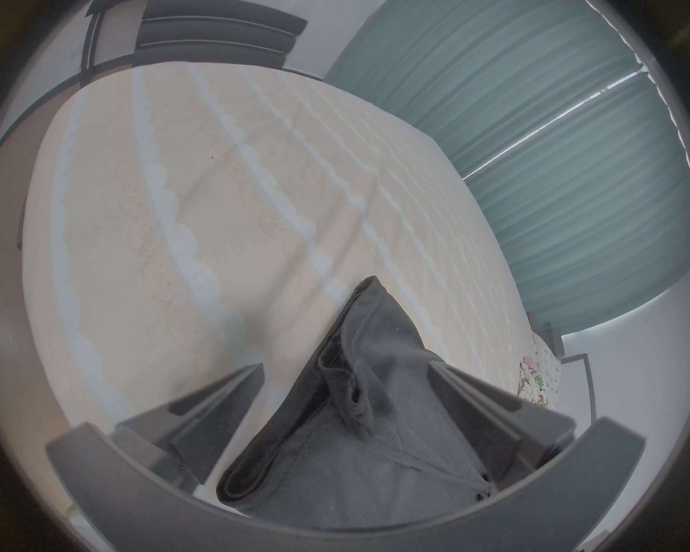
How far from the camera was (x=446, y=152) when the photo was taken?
1147 mm

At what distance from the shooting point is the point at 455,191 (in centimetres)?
56.4

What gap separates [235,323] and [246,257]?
0.040m

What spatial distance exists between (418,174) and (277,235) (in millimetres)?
370

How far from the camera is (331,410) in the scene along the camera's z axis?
0.094 meters

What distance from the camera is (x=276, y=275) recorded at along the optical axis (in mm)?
115

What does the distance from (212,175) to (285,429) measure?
0.169m

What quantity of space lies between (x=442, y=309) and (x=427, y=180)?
32.4 cm

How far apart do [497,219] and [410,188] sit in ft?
4.555

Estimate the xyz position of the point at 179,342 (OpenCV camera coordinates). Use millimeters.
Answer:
(-82, 33, 71)

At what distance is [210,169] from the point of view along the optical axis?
10.8 cm

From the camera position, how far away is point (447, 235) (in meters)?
0.323

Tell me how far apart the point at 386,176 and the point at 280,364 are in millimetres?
273

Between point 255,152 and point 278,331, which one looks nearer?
point 278,331

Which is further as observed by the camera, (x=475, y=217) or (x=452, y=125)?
(x=452, y=125)

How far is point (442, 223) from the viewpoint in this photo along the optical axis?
0.329 metres

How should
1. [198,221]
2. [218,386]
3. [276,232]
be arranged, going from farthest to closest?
[276,232], [198,221], [218,386]

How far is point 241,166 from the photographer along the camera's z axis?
125 mm

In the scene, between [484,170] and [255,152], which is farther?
[484,170]

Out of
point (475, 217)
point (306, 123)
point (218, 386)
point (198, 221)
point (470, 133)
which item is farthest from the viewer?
point (470, 133)

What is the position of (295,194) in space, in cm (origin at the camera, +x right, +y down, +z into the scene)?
(-4.1, -6.9, 14.6)

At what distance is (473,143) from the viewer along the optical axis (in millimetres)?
992

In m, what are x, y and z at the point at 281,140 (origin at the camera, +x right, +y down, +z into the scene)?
(-0.064, -0.140, 0.160)
